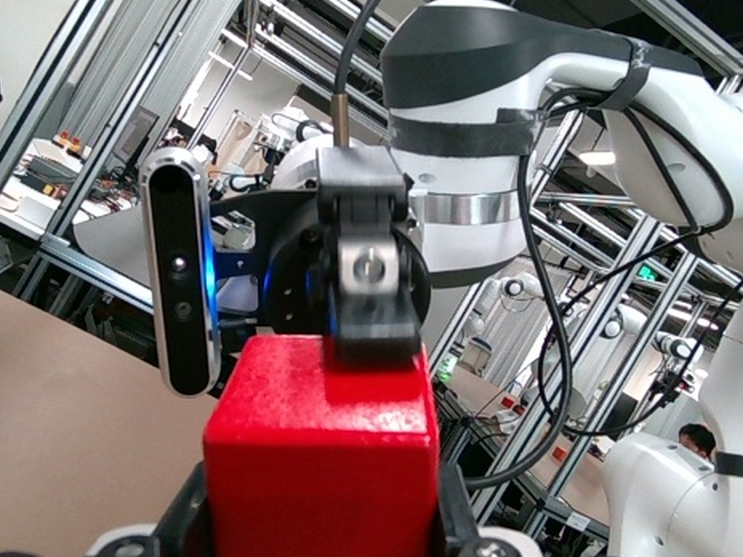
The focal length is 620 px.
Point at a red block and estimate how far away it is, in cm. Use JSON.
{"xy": [319, 450], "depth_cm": 12.3}
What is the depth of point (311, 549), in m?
0.132
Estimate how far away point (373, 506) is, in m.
0.128
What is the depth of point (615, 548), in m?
0.711
